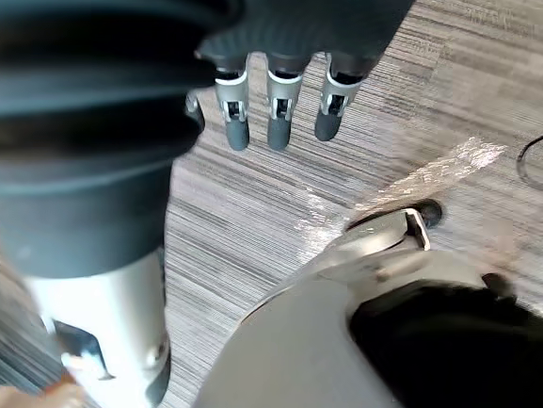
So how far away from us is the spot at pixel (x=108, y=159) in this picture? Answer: Around 5.2 centimeters
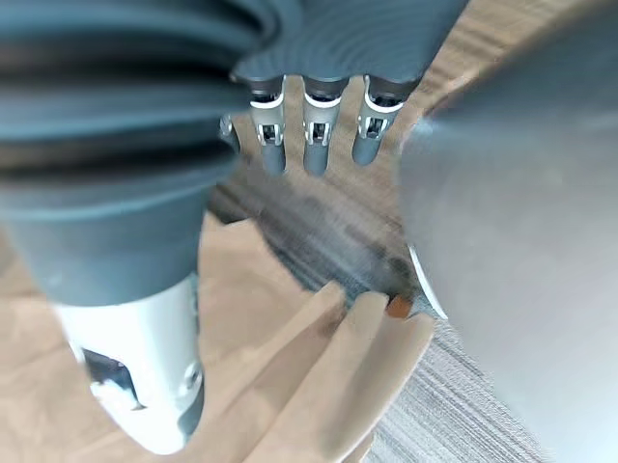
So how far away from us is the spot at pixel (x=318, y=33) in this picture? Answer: Around 6.4 centimeters
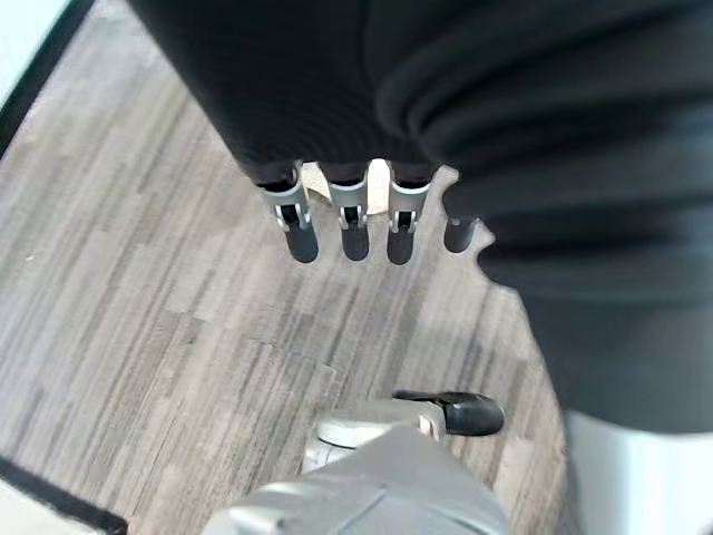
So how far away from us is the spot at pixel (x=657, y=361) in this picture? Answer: Around 6.0 centimeters
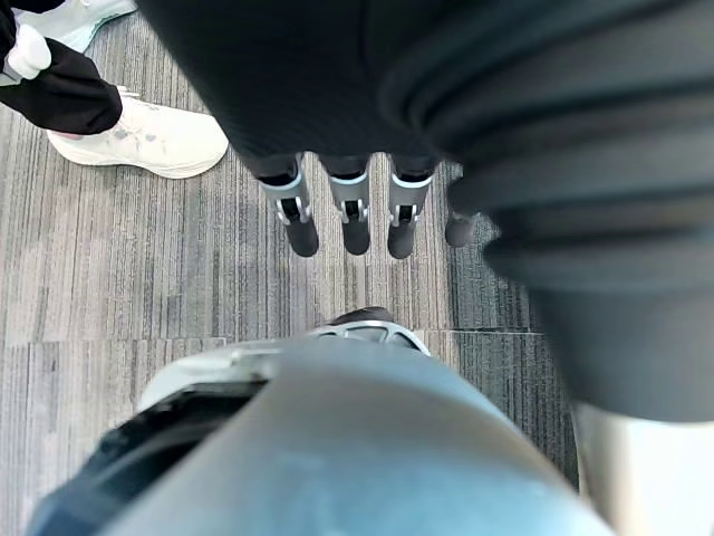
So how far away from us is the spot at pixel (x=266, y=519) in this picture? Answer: Around 6.8 centimeters
